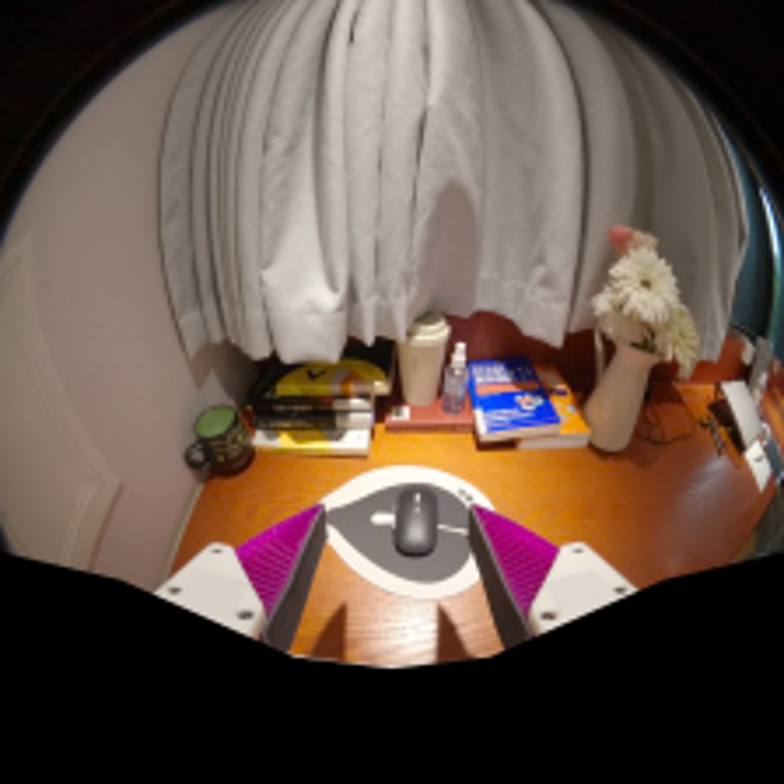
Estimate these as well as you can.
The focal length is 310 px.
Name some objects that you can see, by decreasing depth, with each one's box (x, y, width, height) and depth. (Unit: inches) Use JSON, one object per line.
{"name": "red book", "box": [385, 396, 87, 34], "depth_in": 22.1}
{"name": "yellow book", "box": [273, 360, 112, 36], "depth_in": 21.4}
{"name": "blue book", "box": [469, 357, 91, 84], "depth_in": 21.0}
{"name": "black book", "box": [256, 410, 118, 20], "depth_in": 20.4}
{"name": "yellow book", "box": [252, 430, 119, 25], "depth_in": 20.2}
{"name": "clear spray bottle", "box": [441, 343, 28, 70], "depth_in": 19.8}
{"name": "white travel cup", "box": [399, 312, 53, 94], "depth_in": 19.8}
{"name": "yellow book", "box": [518, 364, 74, 84], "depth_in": 19.0}
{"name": "white flower vase", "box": [584, 343, 78, 109], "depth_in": 17.4}
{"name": "green mug", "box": [186, 406, 70, 70], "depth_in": 17.0}
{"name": "gray mouse pad", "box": [326, 483, 146, 101], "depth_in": 16.2}
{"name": "black computer mouse", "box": [392, 486, 46, 70], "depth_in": 15.1}
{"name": "white flower", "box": [592, 287, 28, 31], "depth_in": 14.2}
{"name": "white flower", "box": [598, 312, 50, 34], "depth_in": 13.7}

